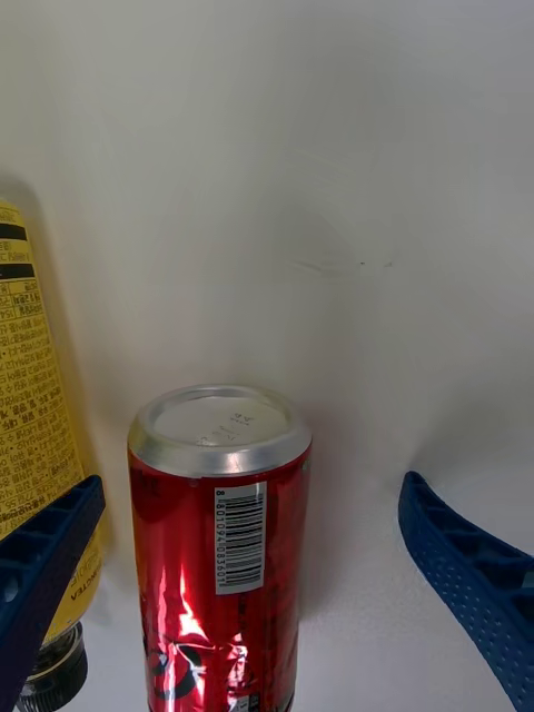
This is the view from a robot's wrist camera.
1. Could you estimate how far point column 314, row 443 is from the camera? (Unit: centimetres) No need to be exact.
about 15 centimetres
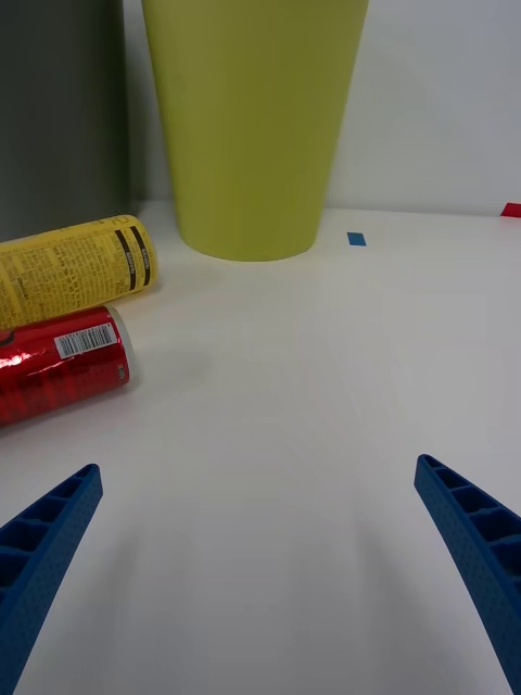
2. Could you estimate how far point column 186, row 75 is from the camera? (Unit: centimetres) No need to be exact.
about 34 centimetres
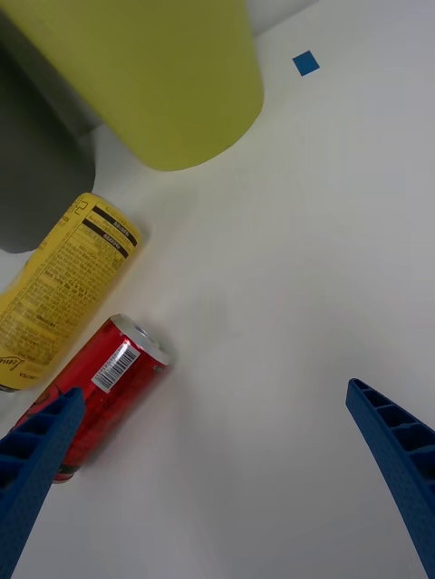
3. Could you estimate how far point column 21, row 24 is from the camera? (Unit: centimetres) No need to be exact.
about 26 centimetres
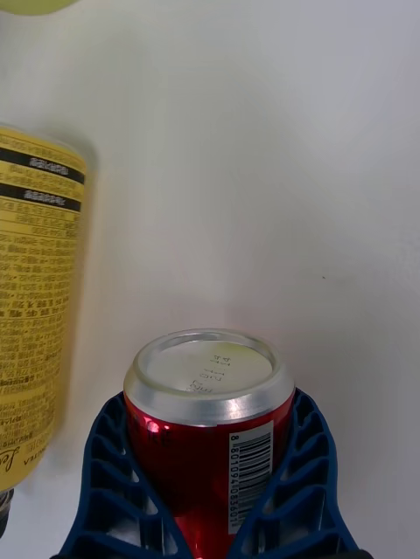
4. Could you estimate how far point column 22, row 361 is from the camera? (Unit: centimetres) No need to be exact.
about 15 centimetres
